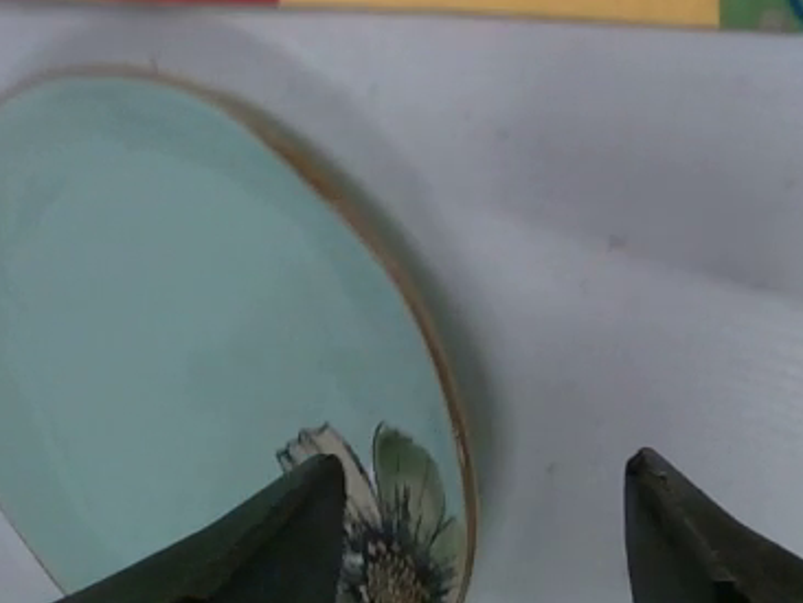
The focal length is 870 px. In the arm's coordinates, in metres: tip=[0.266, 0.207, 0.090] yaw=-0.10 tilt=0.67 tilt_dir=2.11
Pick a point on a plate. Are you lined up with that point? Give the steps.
Plate: pixel (165, 314)
Spot straight below the gripper: (605, 353)
Gap right in the picture ≈ -0.137 m
Gap up in the picture ≈ -0.007 m, after correcting for the viewing angle (in raw pixels, the point is above the landing spot)
Picture right, in the arm's axes = (cos(yaw), sin(yaw)) = (cos(-0.10), sin(-0.10)) = (0.995, -0.100)
Picture up, in the arm's axes = (-sin(yaw), cos(yaw)) = (0.100, 0.995)
Move = gap right × picture right + gap up × picture up = -0.137 × (0.995, -0.100) + (-0.007) × (0.100, 0.995) = (-0.137, 0.007) m
New position = tip + move = (0.266, 0.207) + (-0.137, 0.007) = (0.129, 0.214) m
Length of the move = √((-0.137)² + 0.007²) = 0.137 m
Lined up (within 0.02 m)? 0.137 ≥ 0.02, so no
